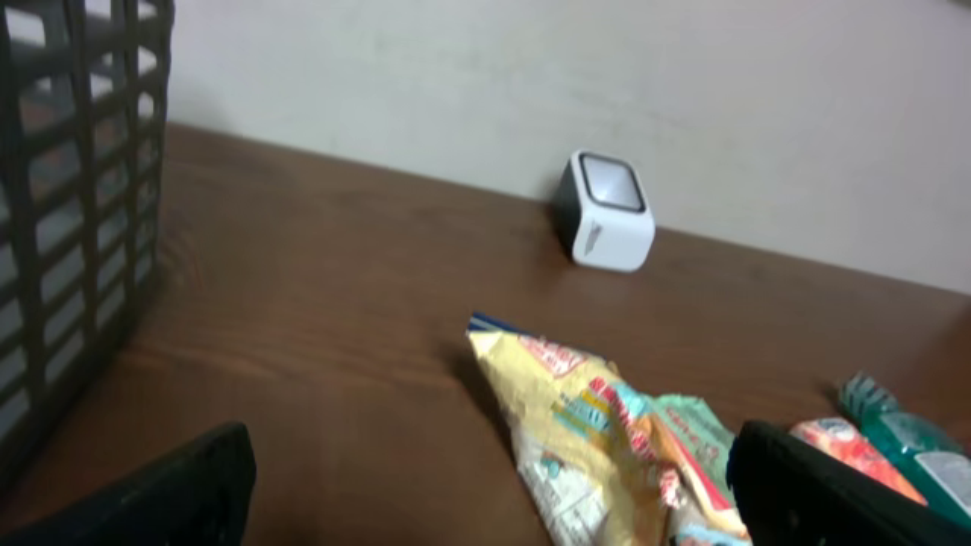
What vertical jog, in the tool frame, puts the fingertips in line with the bottle at 929,457? Use cm. No need to be exact. Tell me briefly.
Answer:
21 centimeters down in the tool frame.
Side of the bottle at 929,457 with respect to the end effector: left or right? Tell me briefly.
Answer:
The bottle at 929,457? right.
How far should the end effector advance along its axis to be level with the bottle at 929,457? Use cm. No need to be exact. Answer in a sentence.
Answer:
It's 19 centimeters.
